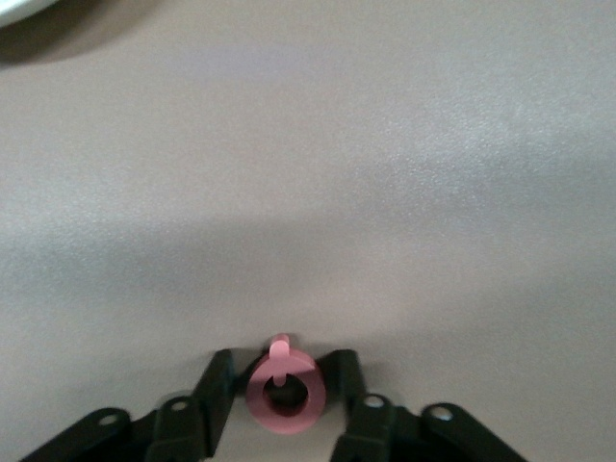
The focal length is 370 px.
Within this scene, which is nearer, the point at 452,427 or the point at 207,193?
the point at 452,427

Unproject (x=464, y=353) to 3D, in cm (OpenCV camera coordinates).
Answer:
(6.5, 5.1, 15.6)

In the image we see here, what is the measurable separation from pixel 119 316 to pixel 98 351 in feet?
0.06

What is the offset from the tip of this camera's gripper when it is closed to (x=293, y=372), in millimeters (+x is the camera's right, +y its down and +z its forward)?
(4, -3, -13)

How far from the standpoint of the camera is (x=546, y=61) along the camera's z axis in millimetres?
147

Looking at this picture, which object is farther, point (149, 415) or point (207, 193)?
point (207, 193)

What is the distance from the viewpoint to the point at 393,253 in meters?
0.15

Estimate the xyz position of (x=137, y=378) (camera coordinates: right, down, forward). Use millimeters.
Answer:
(-74, 63, 159)

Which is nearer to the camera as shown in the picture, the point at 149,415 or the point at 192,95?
the point at 149,415

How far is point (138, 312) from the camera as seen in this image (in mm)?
156

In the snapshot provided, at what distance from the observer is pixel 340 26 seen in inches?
5.78

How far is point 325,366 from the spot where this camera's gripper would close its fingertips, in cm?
1.9

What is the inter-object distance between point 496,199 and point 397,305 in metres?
0.06

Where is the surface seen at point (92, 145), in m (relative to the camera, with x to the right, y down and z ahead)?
(-0.089, -0.035, 0.151)

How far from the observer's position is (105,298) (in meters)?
0.16

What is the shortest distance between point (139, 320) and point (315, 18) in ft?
0.47

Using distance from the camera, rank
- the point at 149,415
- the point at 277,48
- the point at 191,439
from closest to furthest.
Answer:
the point at 191,439 < the point at 149,415 < the point at 277,48

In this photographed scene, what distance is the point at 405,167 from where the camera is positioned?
0.494 feet

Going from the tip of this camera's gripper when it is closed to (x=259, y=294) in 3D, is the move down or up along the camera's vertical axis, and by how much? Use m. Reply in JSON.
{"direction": "up", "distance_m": 0.034}

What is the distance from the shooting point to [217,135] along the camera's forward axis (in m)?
0.15

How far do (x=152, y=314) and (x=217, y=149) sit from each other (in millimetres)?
74

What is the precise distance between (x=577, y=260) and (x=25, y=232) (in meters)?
0.23

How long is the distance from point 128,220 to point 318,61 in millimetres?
101

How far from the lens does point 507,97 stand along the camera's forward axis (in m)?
0.15

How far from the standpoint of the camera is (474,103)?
14.8 centimetres

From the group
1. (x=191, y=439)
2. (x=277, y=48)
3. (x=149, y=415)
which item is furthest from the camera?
(x=277, y=48)

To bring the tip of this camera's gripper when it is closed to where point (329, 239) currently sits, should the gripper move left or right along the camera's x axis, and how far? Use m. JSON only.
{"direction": "right", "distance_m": 0.019}
